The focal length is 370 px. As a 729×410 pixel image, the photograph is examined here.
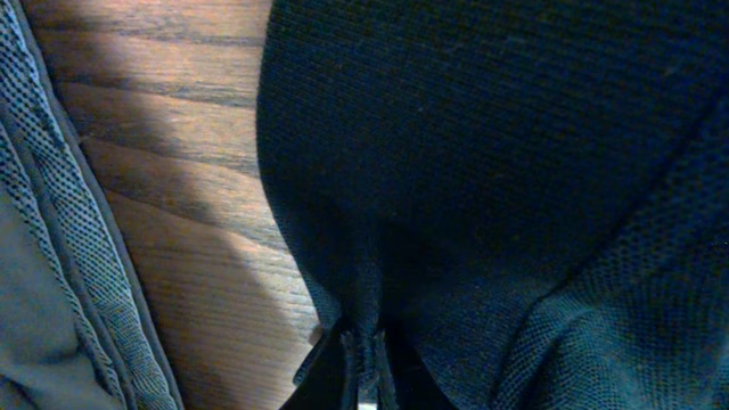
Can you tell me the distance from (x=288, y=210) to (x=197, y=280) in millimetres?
43

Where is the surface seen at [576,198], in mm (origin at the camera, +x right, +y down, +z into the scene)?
(39, -1, 68)

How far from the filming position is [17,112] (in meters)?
0.084

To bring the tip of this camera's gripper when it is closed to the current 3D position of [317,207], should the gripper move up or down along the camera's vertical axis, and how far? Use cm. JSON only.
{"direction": "up", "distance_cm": 3.3}

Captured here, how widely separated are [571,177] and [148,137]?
0.298 ft

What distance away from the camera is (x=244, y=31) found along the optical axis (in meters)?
0.069

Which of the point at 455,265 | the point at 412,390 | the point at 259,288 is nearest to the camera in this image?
the point at 412,390

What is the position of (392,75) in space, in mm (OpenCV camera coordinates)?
(4, -23, 65)

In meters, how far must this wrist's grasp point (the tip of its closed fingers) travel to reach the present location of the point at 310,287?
0.019

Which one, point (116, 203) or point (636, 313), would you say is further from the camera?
point (116, 203)

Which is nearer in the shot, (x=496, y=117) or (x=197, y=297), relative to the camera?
(x=496, y=117)

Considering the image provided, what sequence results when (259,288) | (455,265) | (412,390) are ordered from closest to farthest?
(412,390), (455,265), (259,288)

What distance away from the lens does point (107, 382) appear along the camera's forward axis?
0.121m

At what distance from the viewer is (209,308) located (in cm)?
11.1

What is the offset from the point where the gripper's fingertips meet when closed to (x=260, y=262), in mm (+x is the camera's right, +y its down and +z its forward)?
(-27, -19, 2)

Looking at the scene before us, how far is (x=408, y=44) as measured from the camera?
0.062 m

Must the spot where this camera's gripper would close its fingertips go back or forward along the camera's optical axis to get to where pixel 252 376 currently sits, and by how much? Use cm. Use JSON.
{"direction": "forward", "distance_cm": 2.8}

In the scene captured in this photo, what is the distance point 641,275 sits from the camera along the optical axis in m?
0.072

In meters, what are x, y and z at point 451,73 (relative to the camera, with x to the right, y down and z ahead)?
(0.014, -0.022, 0.063)

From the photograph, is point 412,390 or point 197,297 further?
point 197,297

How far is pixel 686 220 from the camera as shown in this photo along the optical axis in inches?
2.56

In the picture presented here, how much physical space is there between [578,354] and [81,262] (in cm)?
13.3

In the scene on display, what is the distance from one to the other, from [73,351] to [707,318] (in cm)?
16.0

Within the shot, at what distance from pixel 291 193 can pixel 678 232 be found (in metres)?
0.075

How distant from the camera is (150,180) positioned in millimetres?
92

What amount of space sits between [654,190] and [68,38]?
12.0cm

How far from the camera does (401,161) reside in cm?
7.2
